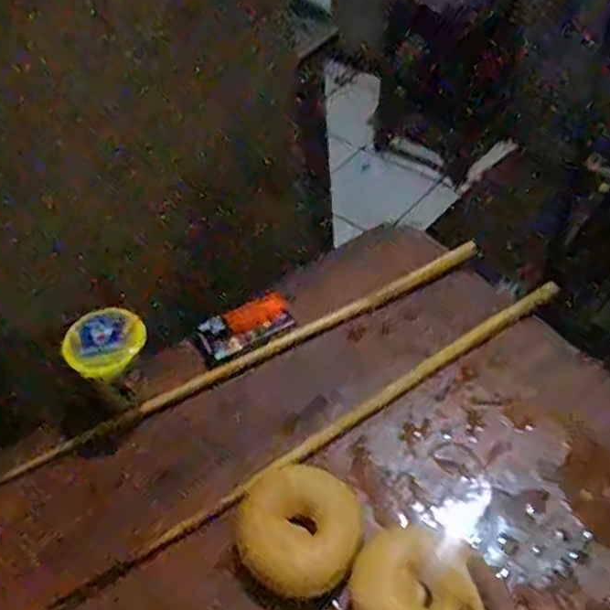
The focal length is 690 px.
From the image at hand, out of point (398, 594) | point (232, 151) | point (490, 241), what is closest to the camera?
point (398, 594)

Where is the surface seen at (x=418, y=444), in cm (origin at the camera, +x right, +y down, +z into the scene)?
(10.2, 12.6, 62.8)

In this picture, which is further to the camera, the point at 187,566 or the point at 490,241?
the point at 490,241

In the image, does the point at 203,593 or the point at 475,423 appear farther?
the point at 475,423

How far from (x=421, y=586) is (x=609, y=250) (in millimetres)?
396

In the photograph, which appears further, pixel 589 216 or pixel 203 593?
pixel 589 216

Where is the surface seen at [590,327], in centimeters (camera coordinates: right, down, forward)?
(28.5, 2.3, 69.7)

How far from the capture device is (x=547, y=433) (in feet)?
2.076

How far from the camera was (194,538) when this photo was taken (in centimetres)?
57.5

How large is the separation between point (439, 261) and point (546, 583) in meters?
0.342

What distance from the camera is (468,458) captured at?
61.8 cm

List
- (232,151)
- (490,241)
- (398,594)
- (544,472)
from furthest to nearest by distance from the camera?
(490,241) > (232,151) > (544,472) > (398,594)

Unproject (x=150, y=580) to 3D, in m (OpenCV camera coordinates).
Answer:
(-0.124, 0.220, 0.553)

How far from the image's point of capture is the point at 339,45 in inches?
26.58

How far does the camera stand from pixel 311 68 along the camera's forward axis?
2.227 ft

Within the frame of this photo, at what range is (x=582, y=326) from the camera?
2.302ft

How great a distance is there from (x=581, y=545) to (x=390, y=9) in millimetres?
510

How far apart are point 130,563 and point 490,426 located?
1.107 feet

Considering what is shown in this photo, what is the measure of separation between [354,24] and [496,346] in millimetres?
345

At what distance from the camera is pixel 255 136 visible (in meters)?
0.689

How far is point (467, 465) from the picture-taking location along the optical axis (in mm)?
614

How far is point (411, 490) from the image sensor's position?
1.954 feet

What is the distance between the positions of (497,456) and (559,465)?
0.052 meters
